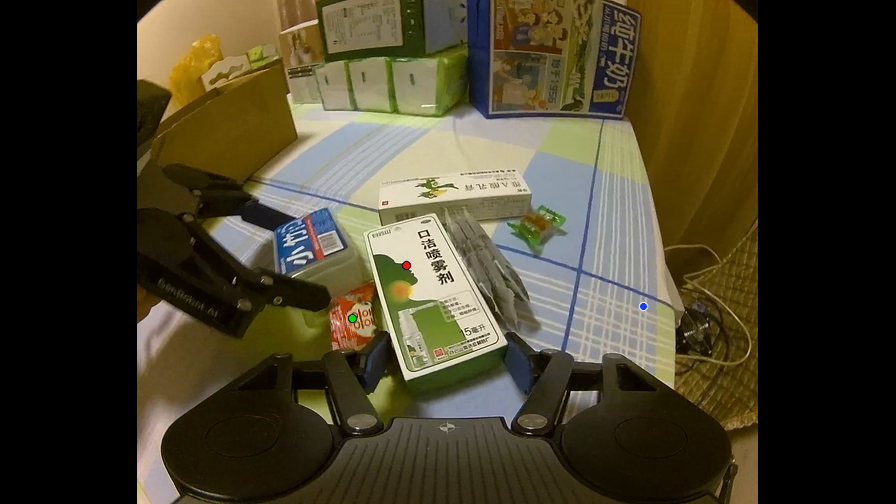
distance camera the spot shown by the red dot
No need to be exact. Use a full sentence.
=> The range from the camera to the spot shown by the red dot is 182 millimetres.
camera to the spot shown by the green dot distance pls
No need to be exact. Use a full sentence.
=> In this image, the depth of the spot shown by the green dot is roughly 174 millimetres.
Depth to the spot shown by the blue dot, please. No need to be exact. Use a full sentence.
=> The depth at the spot shown by the blue dot is 188 millimetres.
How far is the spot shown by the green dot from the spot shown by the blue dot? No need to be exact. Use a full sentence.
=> The straight-line distance between the spot shown by the green dot and the spot shown by the blue dot is 212 millimetres.
